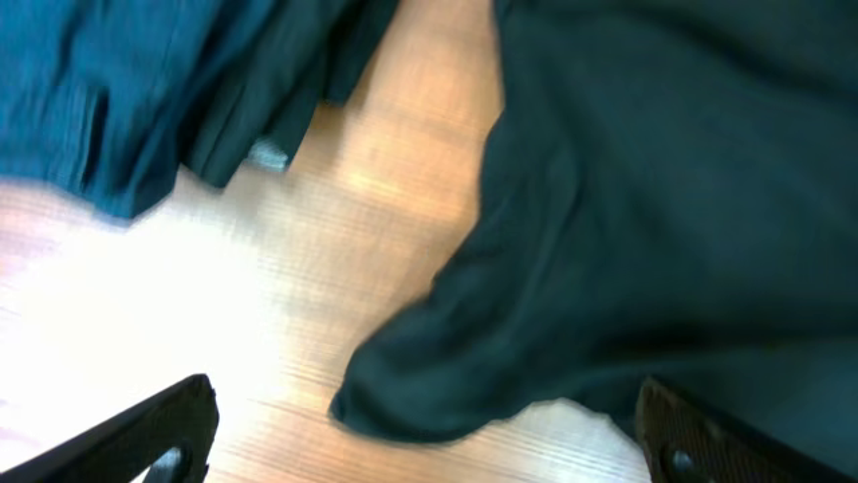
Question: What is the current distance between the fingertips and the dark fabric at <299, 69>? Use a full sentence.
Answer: The gap from the gripper tips to the dark fabric at <299, 69> is around 166 millimetres.

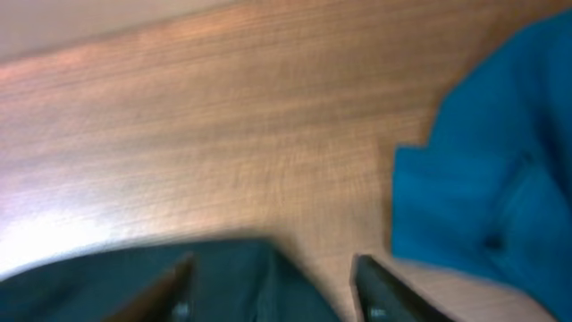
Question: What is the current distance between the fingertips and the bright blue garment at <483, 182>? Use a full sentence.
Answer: The gap from the gripper tips to the bright blue garment at <483, 182> is around 172 millimetres.

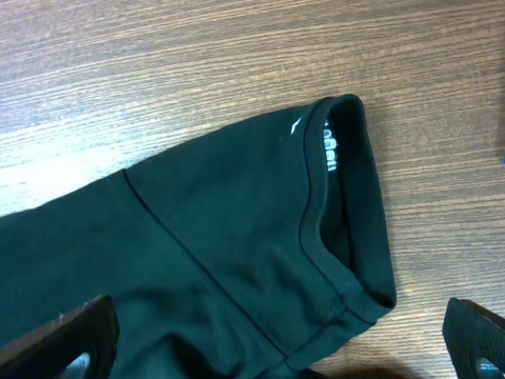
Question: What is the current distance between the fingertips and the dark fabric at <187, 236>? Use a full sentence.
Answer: The gap from the gripper tips to the dark fabric at <187, 236> is around 146 millimetres.

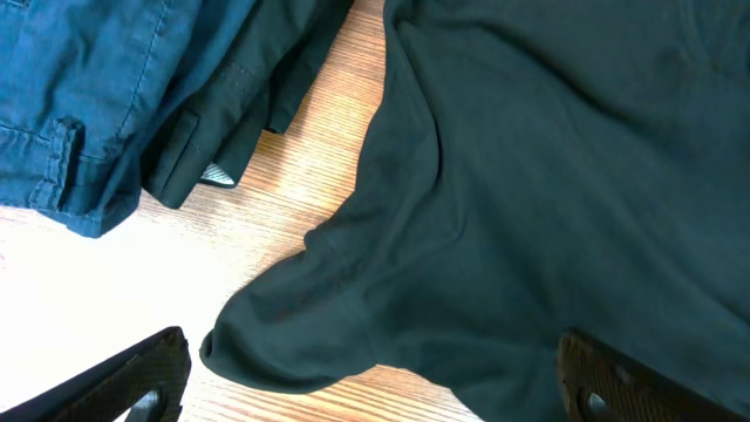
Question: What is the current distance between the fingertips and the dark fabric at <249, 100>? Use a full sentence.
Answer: The gap from the gripper tips to the dark fabric at <249, 100> is around 165 millimetres.

